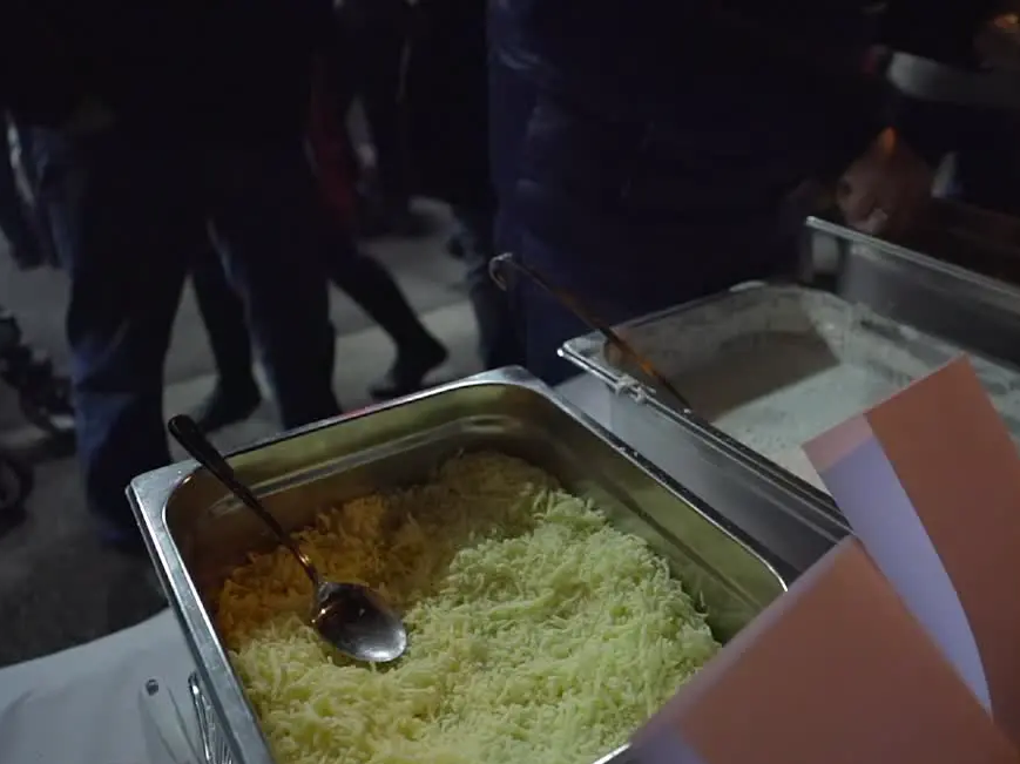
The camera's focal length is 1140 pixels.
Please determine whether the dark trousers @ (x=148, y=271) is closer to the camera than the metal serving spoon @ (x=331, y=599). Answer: no
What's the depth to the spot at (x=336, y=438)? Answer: Estimated at 810mm.
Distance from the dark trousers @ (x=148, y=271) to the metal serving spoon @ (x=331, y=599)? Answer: Approximately 1073mm.
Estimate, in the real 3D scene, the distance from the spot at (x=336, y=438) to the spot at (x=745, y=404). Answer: Around 377mm, point to point.
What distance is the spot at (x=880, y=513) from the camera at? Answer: Close to 576mm.
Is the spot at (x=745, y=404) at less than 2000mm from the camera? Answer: yes
